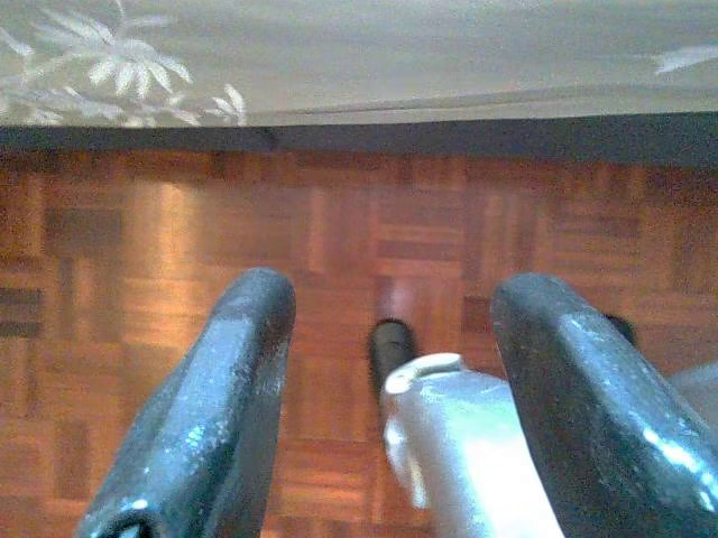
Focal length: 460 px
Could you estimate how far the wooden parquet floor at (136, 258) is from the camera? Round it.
~26 in

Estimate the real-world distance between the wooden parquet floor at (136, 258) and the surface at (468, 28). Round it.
~22 in

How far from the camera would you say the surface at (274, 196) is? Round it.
~26 in

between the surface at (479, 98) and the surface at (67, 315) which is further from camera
the surface at (67, 315)

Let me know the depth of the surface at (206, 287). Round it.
~26 in

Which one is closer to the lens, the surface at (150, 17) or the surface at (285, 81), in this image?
the surface at (150, 17)

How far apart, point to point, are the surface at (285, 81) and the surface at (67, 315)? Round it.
~21 in

